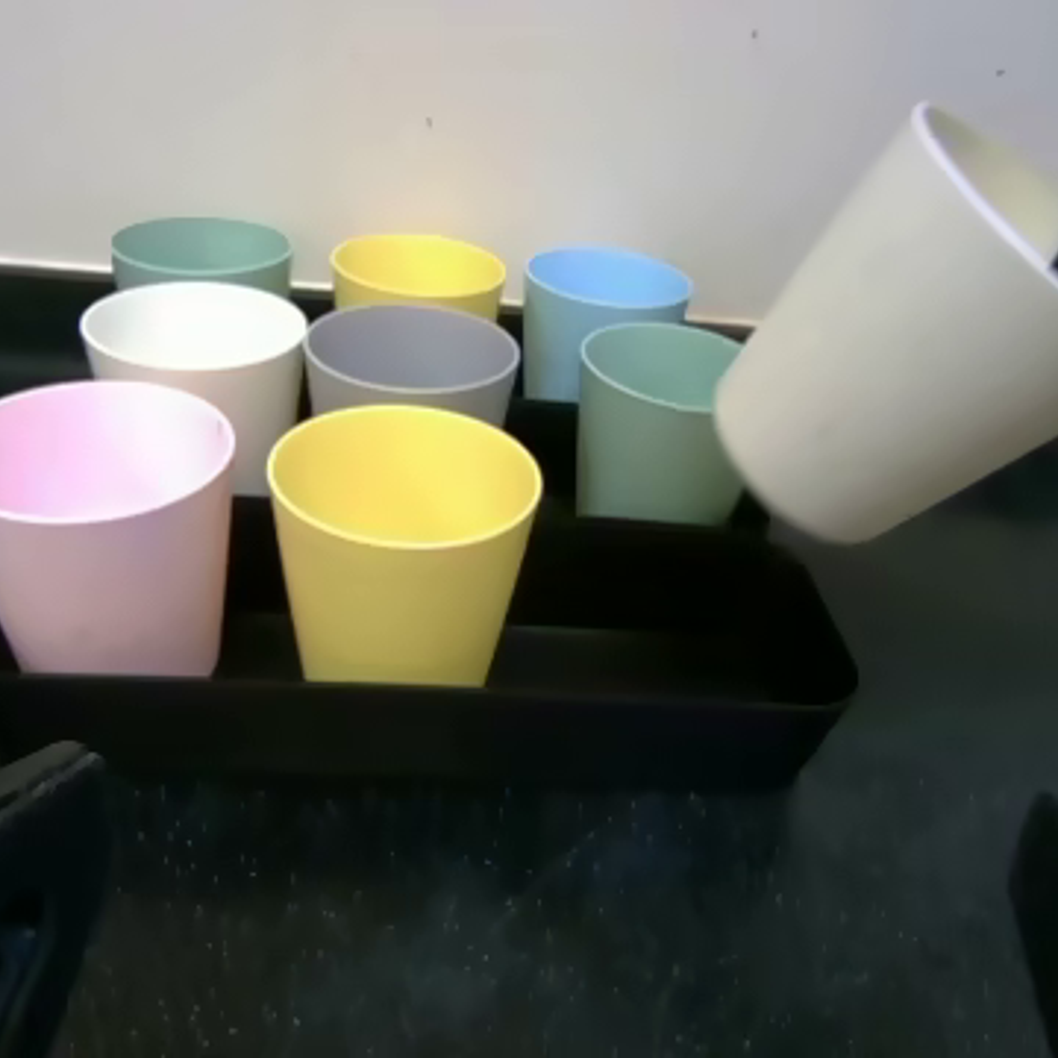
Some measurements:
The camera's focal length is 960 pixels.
Input: Looking at this photo, is the pink cup at column 80, row 471 or the white cup at column 930, row 357 farther from where the picture was taken?
Output: pink cup
Input: What's the actual width across the yellow cup at column 407, row 483 in inches? Number only.
Output: 2.4
Input: What depth would a depth sensor at the camera report for the yellow cup at column 407, row 483 in inches? Number only.
Output: 11.5
Input: Let me check the distance from the black tray at column 674, row 665 to the white cup at column 930, row 357. Measure in inches. Number only.
Output: 7.2
